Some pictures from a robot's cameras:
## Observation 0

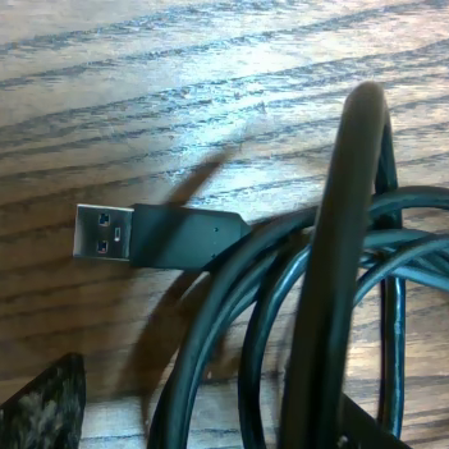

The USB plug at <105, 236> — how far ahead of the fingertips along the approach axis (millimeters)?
about 16 millimetres

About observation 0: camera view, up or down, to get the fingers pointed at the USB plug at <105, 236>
up

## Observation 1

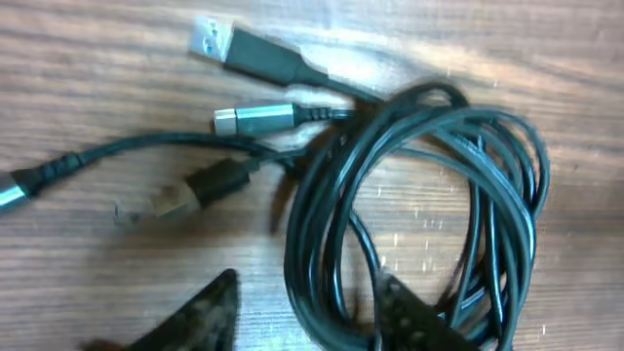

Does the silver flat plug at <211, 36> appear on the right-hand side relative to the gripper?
no

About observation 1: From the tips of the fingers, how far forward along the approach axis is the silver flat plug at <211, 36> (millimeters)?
about 47 millimetres

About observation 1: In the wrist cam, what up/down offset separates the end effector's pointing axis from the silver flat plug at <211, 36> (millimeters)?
up: 68 millimetres

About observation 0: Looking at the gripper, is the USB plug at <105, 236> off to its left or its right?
left

